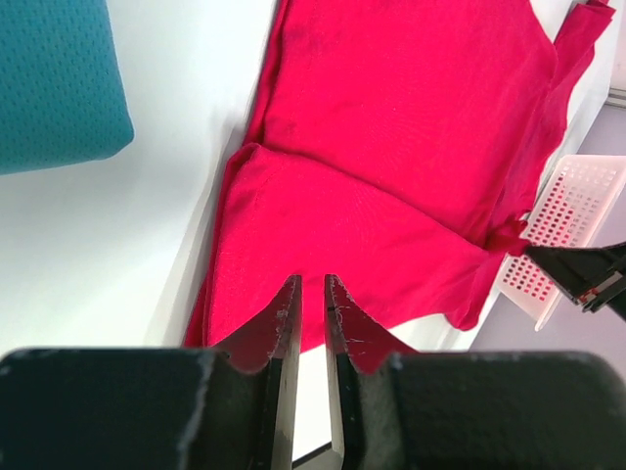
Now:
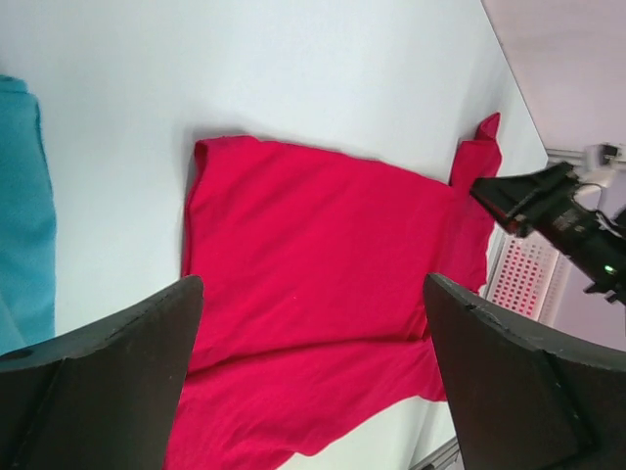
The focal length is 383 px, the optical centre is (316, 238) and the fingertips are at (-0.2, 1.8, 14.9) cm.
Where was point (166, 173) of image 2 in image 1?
out of view
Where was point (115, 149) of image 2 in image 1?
out of view
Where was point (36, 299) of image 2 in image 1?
out of view
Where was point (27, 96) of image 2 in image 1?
out of view
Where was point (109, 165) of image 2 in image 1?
out of view
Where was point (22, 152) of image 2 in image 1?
out of view
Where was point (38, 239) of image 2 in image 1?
out of view
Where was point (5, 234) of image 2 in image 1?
out of view
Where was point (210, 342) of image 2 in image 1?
[297, 118]
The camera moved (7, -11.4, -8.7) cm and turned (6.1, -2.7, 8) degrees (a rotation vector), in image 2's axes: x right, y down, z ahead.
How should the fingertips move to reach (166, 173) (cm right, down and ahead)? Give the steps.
Same point in image 1: out of view, so can't triangulate
Estimated depth: about 22.1 cm
Right of the camera = (x - centre x) * depth / focal length = (166 - 316) * 22.1 / 383 = -8.7 cm
Down from the camera = (y - centre y) * depth / focal length = (173 - 238) * 22.1 / 383 = -3.8 cm
From the fingertips = (right, down, depth) - fingertips = (-8.7, -3.8, 22.1) - (-0.2, 1.8, 14.9) = (-8.5, -5.6, 7.2) cm
Between the fingers? no
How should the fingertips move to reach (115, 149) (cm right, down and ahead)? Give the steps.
Same point in image 1: out of view, so can't triangulate
Estimated depth: about 19.7 cm
Right of the camera = (x - centre x) * depth / focal length = (115 - 316) * 19.7 / 383 = -10.3 cm
Down from the camera = (y - centre y) * depth / focal length = (149 - 238) * 19.7 / 383 = -4.6 cm
From the fingertips = (right, down, depth) - fingertips = (-10.3, -4.6, 19.7) - (-0.2, 1.8, 14.9) = (-10.1, -6.4, 4.8) cm
Between the fingers? no
